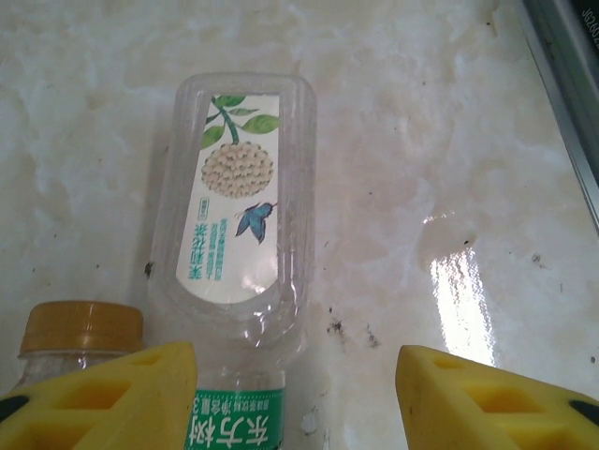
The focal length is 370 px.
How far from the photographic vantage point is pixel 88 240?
0.596 ft

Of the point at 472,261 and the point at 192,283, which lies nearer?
the point at 192,283

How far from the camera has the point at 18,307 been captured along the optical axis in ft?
0.563

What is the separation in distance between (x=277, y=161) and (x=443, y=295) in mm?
99

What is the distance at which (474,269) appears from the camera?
0.557ft

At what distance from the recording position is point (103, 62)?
0.220 meters

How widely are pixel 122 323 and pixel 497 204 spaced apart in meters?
0.175

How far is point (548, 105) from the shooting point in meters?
0.198

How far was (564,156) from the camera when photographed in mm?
187

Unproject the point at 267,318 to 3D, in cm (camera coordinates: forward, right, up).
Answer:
(11.8, -0.8, -2.9)

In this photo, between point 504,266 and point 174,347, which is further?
point 504,266

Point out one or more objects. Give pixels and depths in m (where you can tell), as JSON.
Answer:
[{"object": "clear plastic bottle", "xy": [239, 216]}, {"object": "gold-capped bottle", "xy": [80, 328], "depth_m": 0.124}]

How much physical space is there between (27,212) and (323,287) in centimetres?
15.6

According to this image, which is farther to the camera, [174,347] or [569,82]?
[569,82]

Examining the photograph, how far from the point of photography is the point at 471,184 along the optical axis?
0.184 m

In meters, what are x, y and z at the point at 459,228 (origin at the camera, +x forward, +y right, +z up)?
(0.176, 0.080, 0.000)

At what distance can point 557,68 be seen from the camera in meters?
0.205

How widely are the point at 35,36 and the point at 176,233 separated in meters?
0.205
